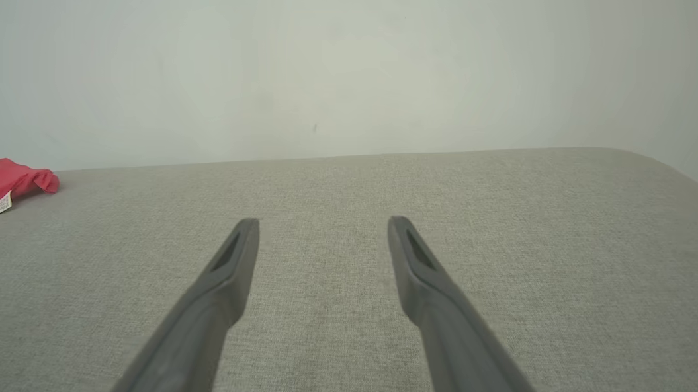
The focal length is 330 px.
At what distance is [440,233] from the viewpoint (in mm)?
267

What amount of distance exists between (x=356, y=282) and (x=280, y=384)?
0.273 ft

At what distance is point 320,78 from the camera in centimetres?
56.4

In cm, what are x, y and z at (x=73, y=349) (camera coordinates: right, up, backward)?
(-18.4, -10.2, -19.4)

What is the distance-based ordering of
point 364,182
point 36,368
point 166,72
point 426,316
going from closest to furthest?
point 426,316 → point 36,368 → point 364,182 → point 166,72

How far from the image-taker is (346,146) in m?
0.613

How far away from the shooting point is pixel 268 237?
0.277 metres

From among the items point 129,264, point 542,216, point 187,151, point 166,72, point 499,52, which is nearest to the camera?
point 129,264

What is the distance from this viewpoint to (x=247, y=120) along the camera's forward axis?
60.8cm

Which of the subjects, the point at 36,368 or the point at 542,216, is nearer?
the point at 36,368

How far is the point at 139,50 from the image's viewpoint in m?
0.569

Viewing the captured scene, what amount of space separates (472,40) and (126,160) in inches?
27.58

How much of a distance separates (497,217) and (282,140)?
0.440 m

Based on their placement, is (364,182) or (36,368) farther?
(364,182)

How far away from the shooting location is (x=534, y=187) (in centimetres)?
33.0

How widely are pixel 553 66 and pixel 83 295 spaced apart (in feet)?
2.176

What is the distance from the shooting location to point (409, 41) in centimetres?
52.7

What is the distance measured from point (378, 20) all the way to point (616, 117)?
42.2 centimetres

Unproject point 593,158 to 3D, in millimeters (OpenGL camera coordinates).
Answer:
(301, 46, -402)

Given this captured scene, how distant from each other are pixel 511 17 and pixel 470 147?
20.4 centimetres

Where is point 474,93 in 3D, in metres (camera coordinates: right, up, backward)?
(0.209, 0.169, -0.551)

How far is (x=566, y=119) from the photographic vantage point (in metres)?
0.553

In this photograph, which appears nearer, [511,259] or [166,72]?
[511,259]
